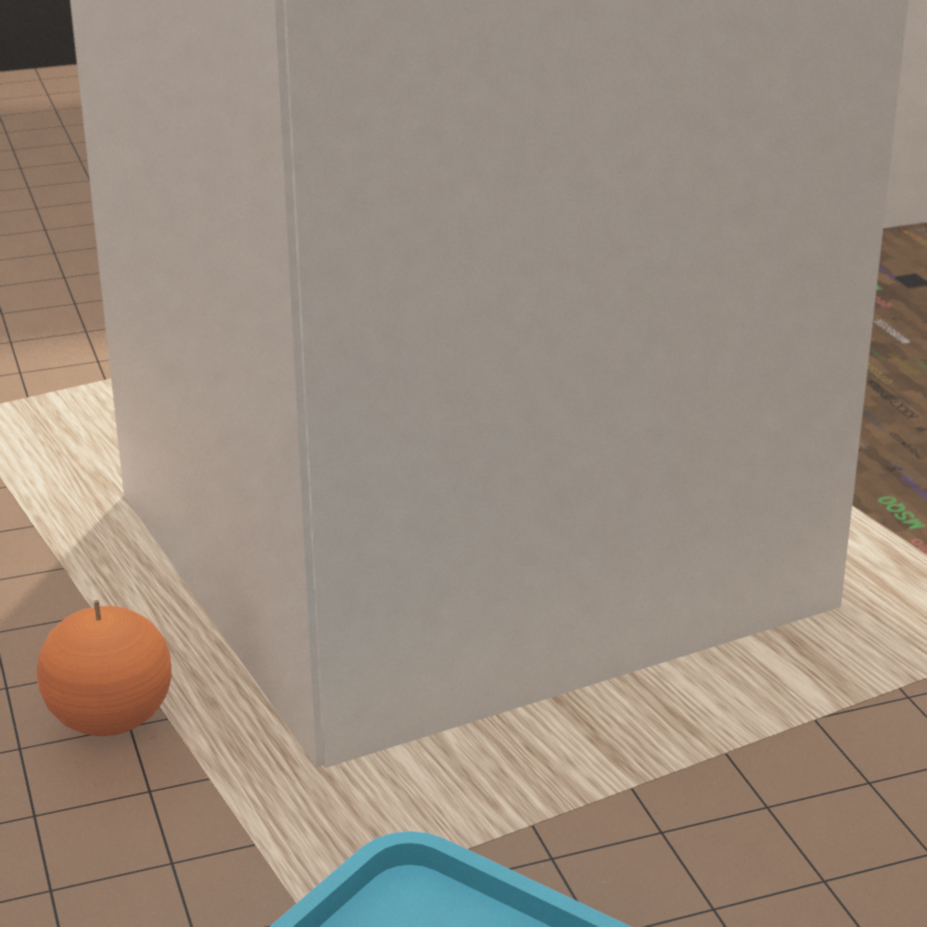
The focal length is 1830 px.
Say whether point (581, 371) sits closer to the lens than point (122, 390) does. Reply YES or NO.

YES

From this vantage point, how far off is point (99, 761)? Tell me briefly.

It's 86.9cm away.

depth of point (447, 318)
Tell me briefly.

78.5cm, roughly.

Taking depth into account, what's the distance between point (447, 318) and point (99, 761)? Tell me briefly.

roughly 27.6cm

